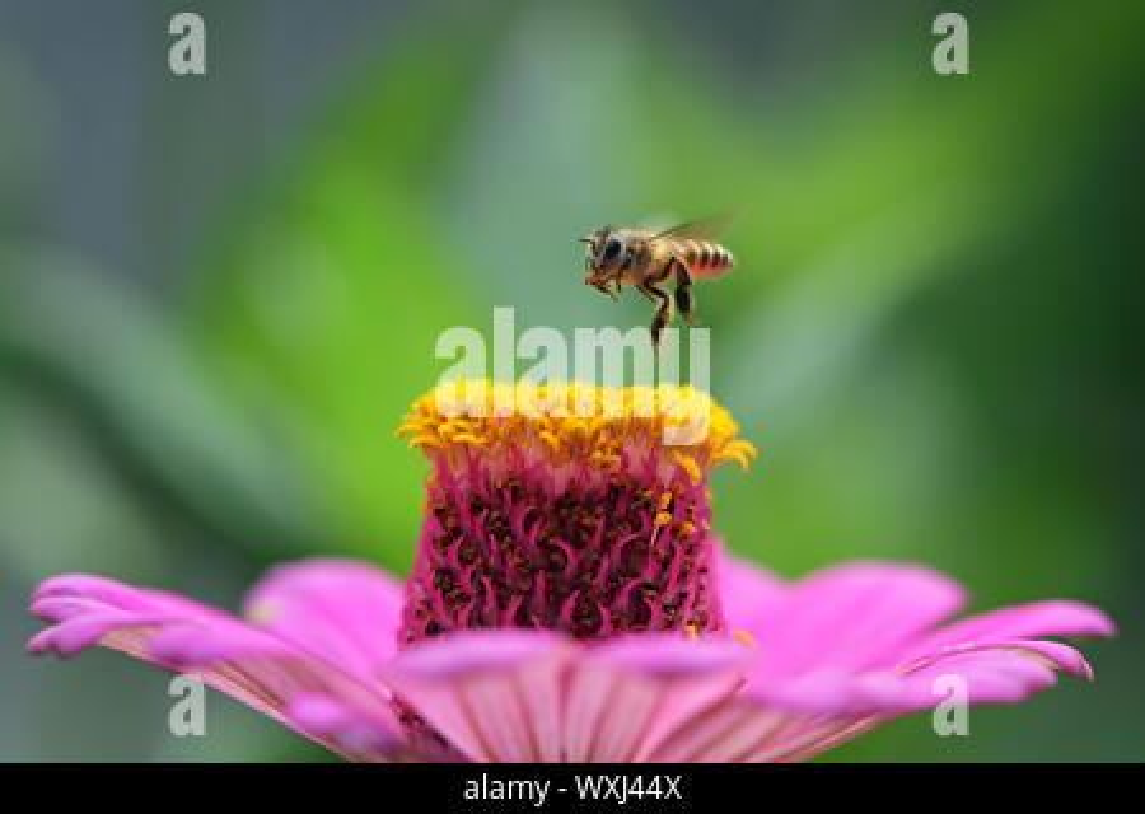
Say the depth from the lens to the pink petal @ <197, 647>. around 11.5 cm
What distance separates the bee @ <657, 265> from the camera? around 15.5 cm
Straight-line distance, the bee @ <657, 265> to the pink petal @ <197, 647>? around 5.5 cm
